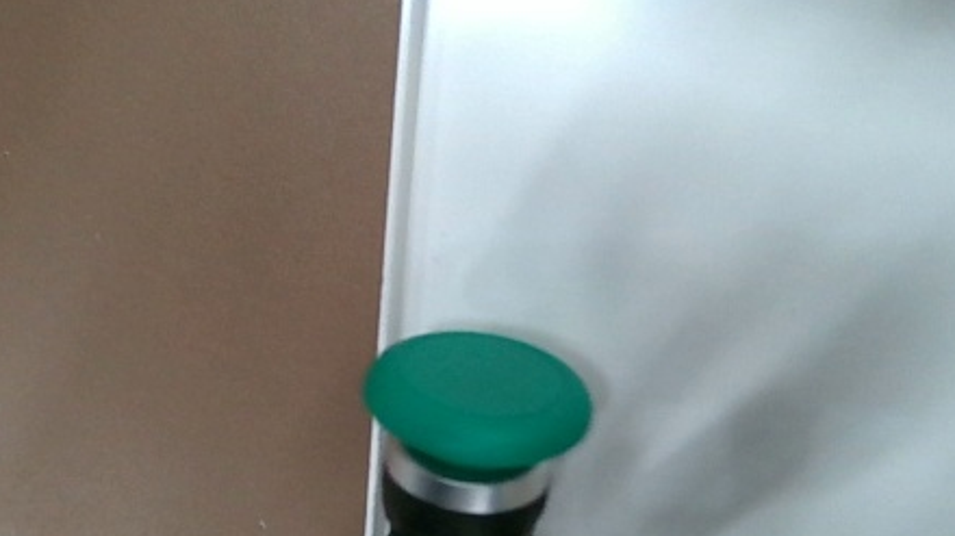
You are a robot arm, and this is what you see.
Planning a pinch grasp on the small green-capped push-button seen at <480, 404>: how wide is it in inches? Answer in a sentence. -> From the image, the width of the small green-capped push-button seen at <480, 404> is estimated at 1.5 inches.
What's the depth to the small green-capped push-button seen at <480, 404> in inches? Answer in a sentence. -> Measured from the camera, the small green-capped push-button seen at <480, 404> is 5.5 inches away.
